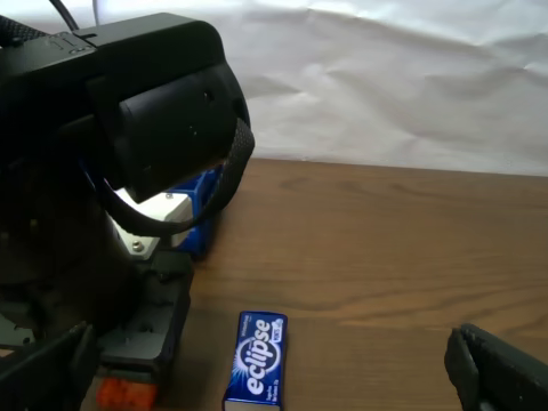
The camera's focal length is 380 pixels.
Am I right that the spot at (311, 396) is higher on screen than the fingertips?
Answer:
no
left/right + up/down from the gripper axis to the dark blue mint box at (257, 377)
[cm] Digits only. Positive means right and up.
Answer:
[-1.5, -14.4]
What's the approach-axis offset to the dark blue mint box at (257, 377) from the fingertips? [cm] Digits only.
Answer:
9.3
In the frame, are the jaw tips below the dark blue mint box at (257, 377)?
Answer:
no
